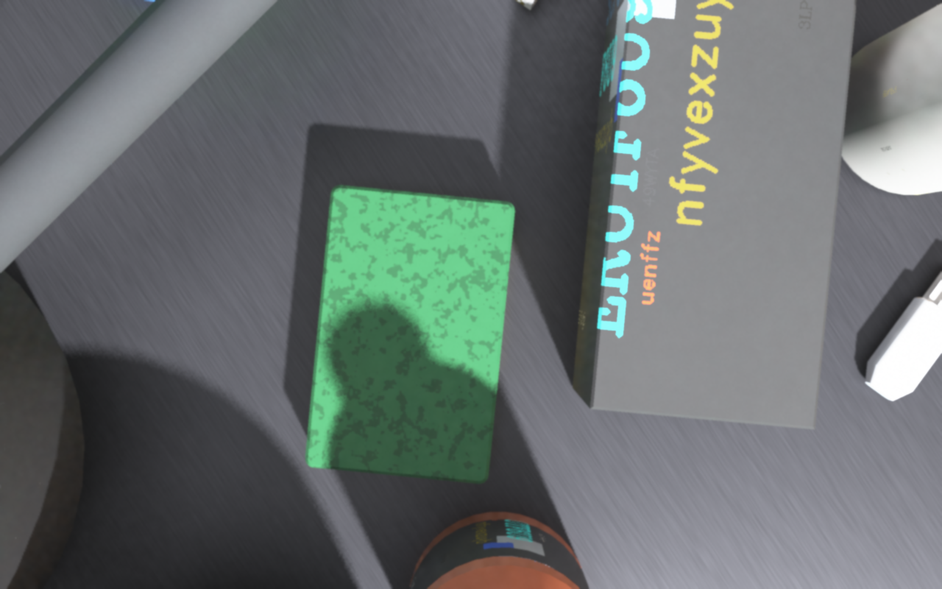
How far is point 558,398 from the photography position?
485 millimetres

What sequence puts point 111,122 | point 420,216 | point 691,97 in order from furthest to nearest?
point 420,216
point 691,97
point 111,122

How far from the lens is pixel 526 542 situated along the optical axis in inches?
17.20

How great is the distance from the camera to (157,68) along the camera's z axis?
1.224ft

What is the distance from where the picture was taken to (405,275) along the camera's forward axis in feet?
1.506

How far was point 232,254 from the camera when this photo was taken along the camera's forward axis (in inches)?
19.07

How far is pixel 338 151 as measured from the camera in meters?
0.484

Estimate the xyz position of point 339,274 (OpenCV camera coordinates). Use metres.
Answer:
(-0.041, -0.006, 0.459)

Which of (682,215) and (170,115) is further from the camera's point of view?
(170,115)

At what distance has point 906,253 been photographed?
485 millimetres

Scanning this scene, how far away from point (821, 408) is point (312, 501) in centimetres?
17.2

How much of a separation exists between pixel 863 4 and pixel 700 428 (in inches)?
5.90

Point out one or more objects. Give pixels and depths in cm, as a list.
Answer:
- sponge [409, 334]: 45.9 cm

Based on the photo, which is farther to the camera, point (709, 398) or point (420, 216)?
point (420, 216)

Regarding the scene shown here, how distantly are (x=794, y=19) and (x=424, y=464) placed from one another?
175 mm

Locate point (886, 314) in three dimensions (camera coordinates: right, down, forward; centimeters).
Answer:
(13.8, 0.7, 48.5)

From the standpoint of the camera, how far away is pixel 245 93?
0.483 metres

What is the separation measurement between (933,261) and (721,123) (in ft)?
0.383
